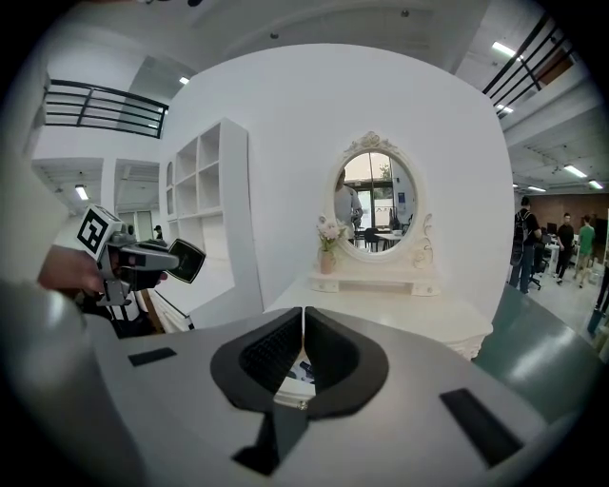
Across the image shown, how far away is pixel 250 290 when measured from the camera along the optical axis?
1.017 metres

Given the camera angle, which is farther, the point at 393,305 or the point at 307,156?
the point at 307,156

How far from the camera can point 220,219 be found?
1.202 meters

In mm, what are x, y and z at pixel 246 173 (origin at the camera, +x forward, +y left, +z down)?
(979, 429, -503)

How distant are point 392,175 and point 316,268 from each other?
68.7cm

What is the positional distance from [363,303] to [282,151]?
1015 millimetres

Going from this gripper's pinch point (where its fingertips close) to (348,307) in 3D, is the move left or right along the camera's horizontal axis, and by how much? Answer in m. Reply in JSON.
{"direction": "right", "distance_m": 0.209}

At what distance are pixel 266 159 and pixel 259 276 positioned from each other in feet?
2.901

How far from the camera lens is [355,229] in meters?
0.794

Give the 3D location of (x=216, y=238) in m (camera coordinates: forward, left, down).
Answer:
(1.262, 0.845, -0.023)

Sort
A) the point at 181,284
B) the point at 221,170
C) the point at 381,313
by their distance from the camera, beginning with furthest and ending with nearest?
the point at 181,284 → the point at 221,170 → the point at 381,313

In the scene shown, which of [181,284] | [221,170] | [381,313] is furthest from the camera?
[181,284]

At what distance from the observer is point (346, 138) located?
70.0 cm

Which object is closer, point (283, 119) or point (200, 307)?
point (200, 307)

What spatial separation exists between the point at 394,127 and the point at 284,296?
110.7 centimetres

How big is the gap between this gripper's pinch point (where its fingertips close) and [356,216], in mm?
762

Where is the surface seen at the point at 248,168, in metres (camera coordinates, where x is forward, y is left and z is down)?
(0.983, 0.418, -0.544)

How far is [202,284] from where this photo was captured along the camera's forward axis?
0.882m

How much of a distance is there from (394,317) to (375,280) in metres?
0.207

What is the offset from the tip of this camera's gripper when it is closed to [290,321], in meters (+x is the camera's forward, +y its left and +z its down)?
(-0.017, 0.002, 0.002)

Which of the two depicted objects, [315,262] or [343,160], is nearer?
[343,160]

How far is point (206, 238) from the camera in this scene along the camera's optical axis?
4.329 ft

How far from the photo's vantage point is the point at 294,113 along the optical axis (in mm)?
778

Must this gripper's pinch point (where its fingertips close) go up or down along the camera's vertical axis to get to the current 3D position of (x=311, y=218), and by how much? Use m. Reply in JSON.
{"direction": "up", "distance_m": 0.189}

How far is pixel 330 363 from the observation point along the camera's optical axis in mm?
75

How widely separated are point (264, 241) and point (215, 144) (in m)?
0.913

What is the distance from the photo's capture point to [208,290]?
0.803 metres
